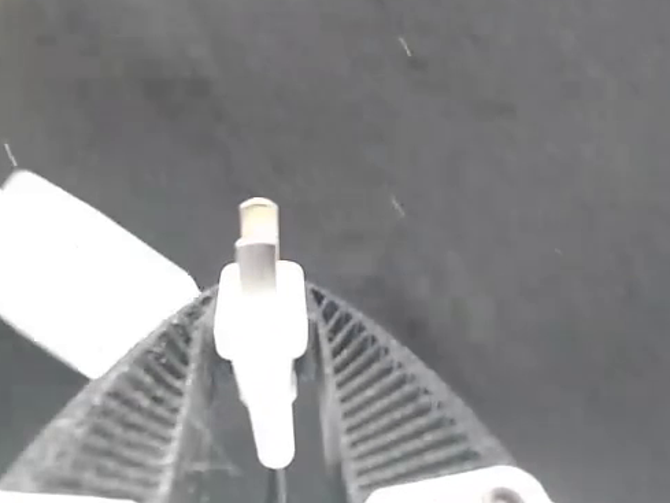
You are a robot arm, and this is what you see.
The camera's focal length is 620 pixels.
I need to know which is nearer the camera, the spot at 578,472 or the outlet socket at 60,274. The outlet socket at 60,274, I think.
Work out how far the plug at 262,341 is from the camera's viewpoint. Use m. Looks like 0.117 metres.
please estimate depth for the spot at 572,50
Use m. The spot at 572,50 sits about 0.191 metres away.
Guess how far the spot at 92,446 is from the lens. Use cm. 8.5 centimetres or so.
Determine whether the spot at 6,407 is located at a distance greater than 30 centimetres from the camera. No
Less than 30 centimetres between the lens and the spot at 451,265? Yes
